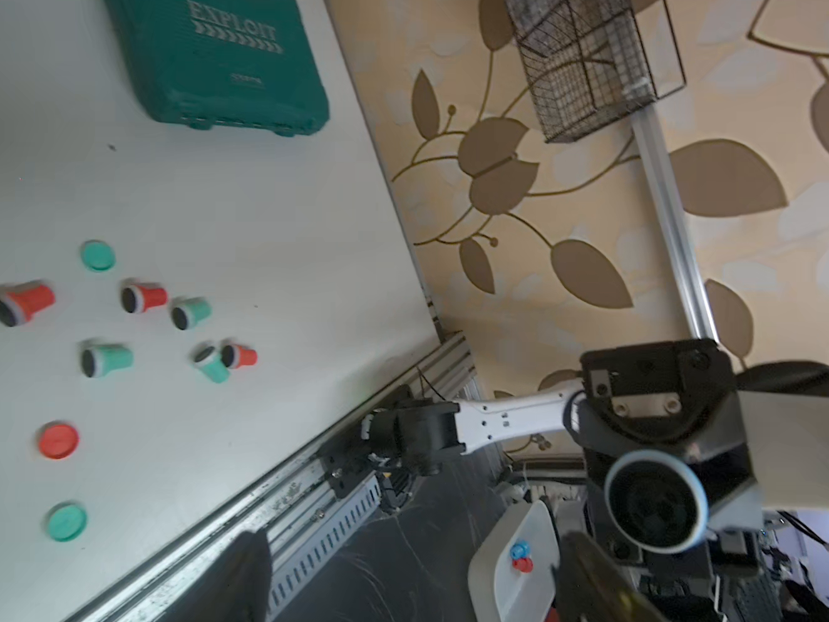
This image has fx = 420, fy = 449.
### The red round cap located at <59, 438>: how far in front of the fingers, along the direction the hand points (centimeters)? Roughly is fine. Format: JSON
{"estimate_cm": 21}

### Is the red round cap located at <59, 438> rightward of where the gripper currently is? Format: JSON
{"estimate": false}

